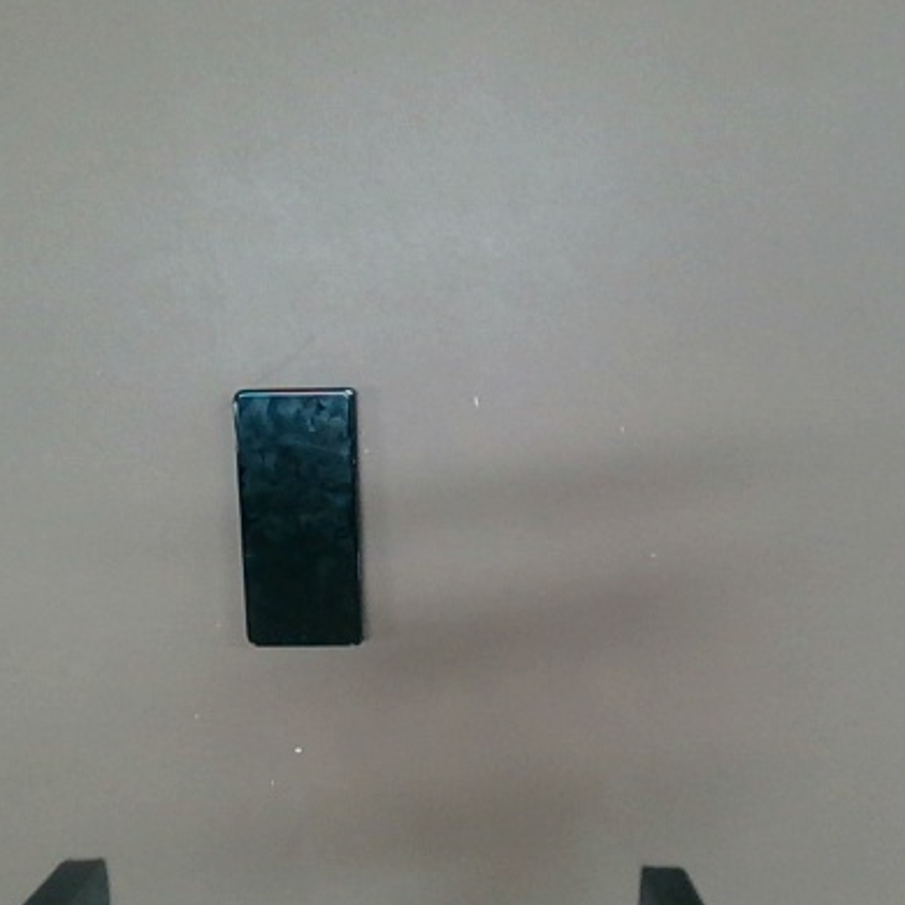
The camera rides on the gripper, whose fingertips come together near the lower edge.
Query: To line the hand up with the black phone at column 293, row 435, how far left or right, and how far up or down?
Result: left: 7.4 cm; up: 9.1 cm
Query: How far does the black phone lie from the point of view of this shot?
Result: 53.6 cm
